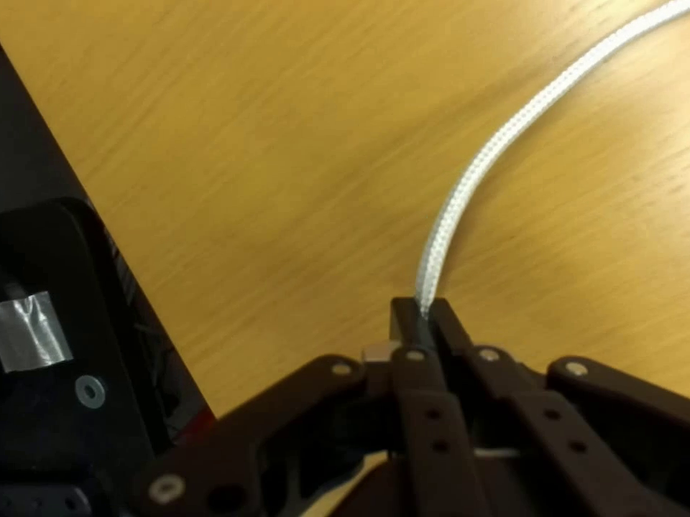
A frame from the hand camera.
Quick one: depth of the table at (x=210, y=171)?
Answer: ~229 mm
